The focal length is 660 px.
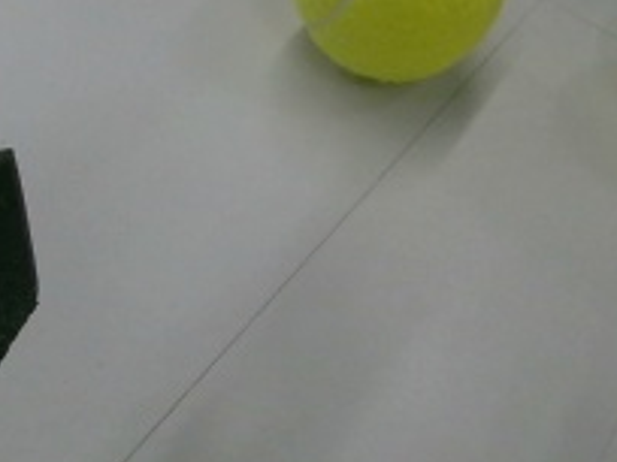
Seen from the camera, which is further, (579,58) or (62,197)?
(579,58)

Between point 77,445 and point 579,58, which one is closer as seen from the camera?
point 77,445

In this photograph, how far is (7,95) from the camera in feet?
0.660

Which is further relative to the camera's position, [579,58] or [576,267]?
[579,58]

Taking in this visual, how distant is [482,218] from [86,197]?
4.61 inches

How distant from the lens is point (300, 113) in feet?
0.696

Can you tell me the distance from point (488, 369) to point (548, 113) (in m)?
0.099

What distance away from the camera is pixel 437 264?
0.190 m

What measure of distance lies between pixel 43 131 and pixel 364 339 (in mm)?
113

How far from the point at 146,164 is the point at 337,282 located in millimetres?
67

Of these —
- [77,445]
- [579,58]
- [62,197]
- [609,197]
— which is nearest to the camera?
[77,445]

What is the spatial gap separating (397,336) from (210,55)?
112 millimetres

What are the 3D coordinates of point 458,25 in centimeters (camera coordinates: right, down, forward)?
(4.2, -5.8, 18.6)

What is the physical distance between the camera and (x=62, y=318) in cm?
16.7

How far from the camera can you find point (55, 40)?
0.215m

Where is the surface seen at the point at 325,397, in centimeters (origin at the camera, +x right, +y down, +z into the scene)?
(0.4, 4.2, 16.5)

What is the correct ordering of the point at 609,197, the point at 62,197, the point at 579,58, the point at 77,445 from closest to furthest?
the point at 77,445
the point at 62,197
the point at 609,197
the point at 579,58

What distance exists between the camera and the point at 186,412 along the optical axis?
0.520 ft

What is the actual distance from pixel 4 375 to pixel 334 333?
0.083 metres

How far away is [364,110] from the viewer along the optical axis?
21.6 centimetres

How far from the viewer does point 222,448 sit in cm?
15.5

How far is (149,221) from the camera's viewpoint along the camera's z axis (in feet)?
0.605

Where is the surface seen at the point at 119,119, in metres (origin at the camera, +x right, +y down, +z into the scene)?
(-0.058, -0.034, 0.201)
